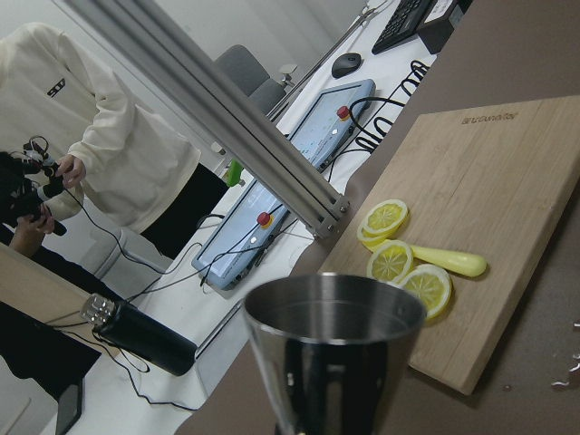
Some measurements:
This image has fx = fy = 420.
Find the depth of the surface at (x=426, y=226).
A. 74.7 in B. 18.3 in C. 150.9 in D. 37.0 in
-> B.
Please determine how far apart the surface at (x=39, y=371) and the surface at (x=426, y=226) are.
A. 97.0 in B. 53.5 in
-> B.
Work out how far the surface at (x=464, y=190) is from the camera's viewpoint.
A. 31.2 in B. 18.1 in
-> B.
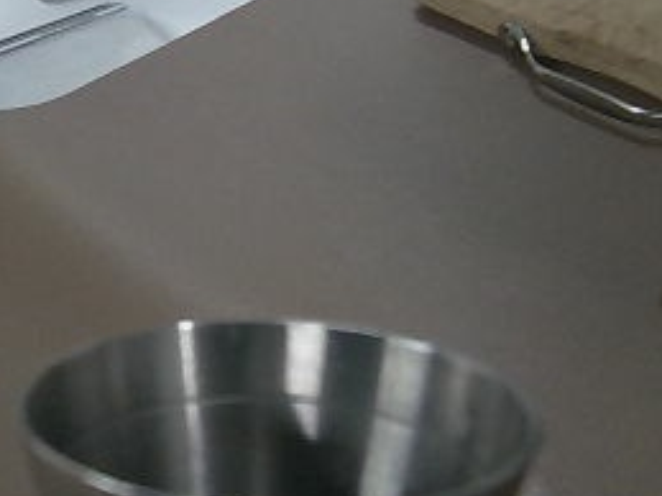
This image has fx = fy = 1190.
Find the depth of the surface at (x=474, y=93).
A. 20.2 in B. 48.4 in C. 74.8 in D. 31.3 in
-> A.
Please determine how far apart the surface at (x=377, y=269) and the surface at (x=453, y=65) are.
A. 5.3 in B. 2.7 in
-> A.
Work out how far the surface at (x=650, y=118) is from the camera's viewpoint.
A. 71.5 in B. 18.7 in C. 36.5 in
-> B.
